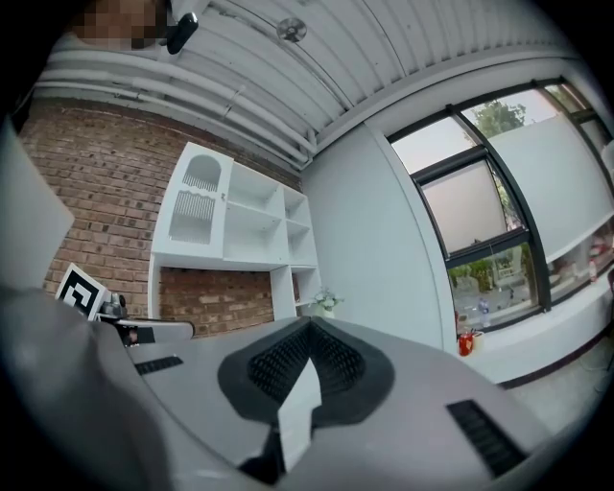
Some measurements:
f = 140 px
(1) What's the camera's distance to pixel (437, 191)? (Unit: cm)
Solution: Depth: 102.9 centimetres.
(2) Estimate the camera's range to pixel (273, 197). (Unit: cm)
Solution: Around 109.7 centimetres.
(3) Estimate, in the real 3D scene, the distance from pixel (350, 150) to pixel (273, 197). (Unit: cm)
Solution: It's about 102.3 centimetres.
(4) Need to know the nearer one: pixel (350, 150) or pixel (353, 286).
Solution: Going with pixel (353, 286).
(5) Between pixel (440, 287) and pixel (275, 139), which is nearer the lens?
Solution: Pixel (440, 287), by the look of it.
